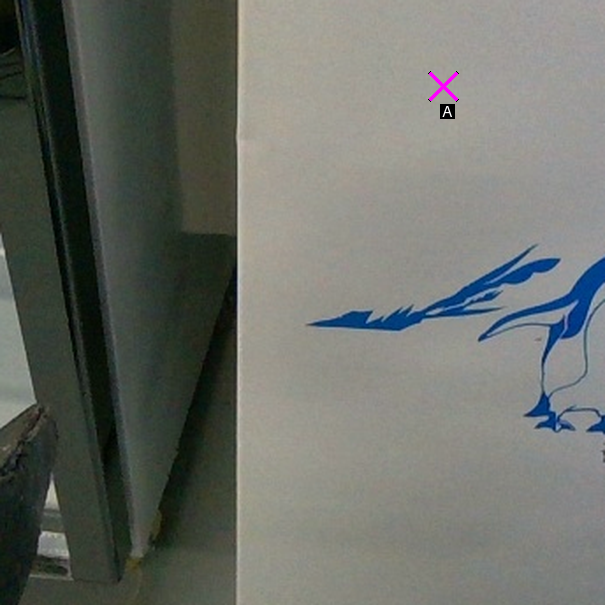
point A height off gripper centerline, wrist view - up by 0.3 cm
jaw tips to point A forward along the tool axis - 18.7 cm
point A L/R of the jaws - right
